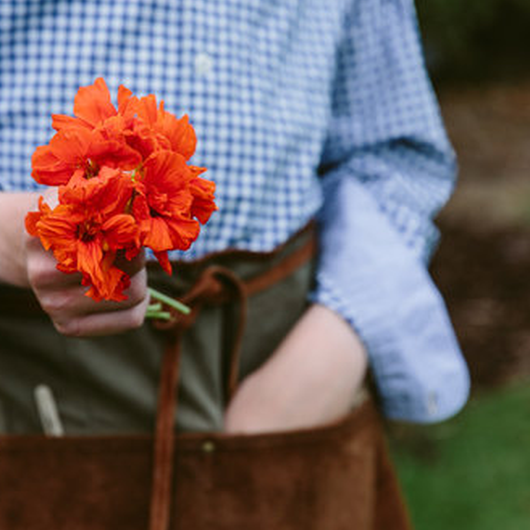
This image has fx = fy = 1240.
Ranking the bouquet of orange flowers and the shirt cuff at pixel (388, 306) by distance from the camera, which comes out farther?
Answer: the shirt cuff
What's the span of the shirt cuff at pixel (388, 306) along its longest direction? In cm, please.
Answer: 24.2 centimeters
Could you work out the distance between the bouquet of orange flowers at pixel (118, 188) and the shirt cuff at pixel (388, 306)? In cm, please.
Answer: 44.4 centimeters
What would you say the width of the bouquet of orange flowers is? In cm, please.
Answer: 12.8 centimeters
